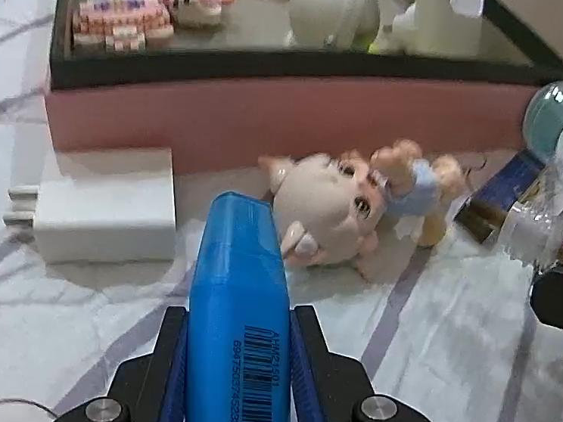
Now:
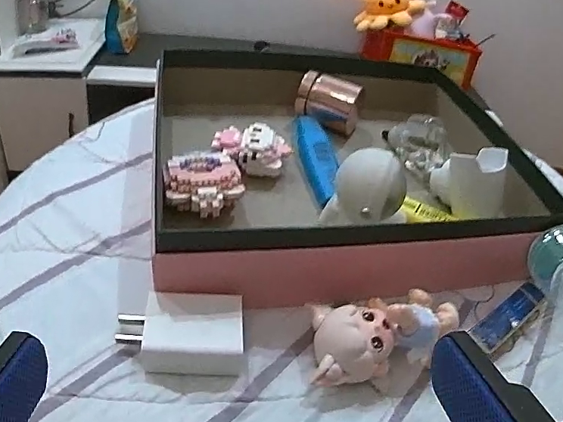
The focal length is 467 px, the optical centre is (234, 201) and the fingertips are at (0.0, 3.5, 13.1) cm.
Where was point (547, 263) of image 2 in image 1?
[548, 126]
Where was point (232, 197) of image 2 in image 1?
[157, 39]
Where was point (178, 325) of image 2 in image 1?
[86, 192]
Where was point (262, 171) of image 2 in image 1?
[197, 18]
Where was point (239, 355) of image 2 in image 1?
[170, 229]
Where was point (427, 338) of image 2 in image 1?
[425, 202]
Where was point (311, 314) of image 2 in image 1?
[267, 173]
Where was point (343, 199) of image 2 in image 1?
[300, 32]
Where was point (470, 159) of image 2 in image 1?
out of view
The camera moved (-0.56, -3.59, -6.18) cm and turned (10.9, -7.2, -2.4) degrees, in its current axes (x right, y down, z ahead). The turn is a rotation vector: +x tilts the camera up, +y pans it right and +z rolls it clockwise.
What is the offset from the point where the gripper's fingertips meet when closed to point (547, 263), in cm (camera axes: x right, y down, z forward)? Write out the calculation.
In image 1: (548, 126)
Lens distortion: significant, but it mostly cancels in the depth
Corrected for the turn = (548, 126) rotated by (-10.9, 7.2, 2.4) degrees = (639, 228)
Parallax in x = 639 - 547 = 92 px
Pixels from centre = 639 - 234 = 405 px
Depth = (focal length · move right - pixels from centre · move ahead) / parallax = (467 · (-0.56) - 405 · (-6.18)) / 92 = (-261.52 - (-2502.9)) / 92 = 2241.38 / 92 = 24.4 cm
Right of the camera ≈ 19.7 cm
Down from the camera ≈ 3.9 cm
From the fingertips = (right, down, depth) - fingertips = (19.7, 3.9, 24.4) - (0.0, 3.5, 13.1) = (19.7, 0.4, 11.3) cm
Would the fingertips close on that exact spot? no
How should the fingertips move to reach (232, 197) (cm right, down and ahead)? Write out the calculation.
In image 1: (157, 39)
Lens distortion: too large to triangulate
Depth ≈ 29.9 cm
Right of the camera = (x - centre x) · depth / focal length = (232 - 234) · 29.9 / 467 = -0.1 cm
Down from the camera = (y - centre y) · depth / focal length = (197 - 201) · 29.9 / 467 = -0.3 cm
From the fingertips = (right, down, depth) - fingertips = (-0.1, -0.3, 29.9) - (0.0, 3.5, 13.1) = (-0.1, -3.8, 16.8) cm
Would the fingertips close on that exact spot? no
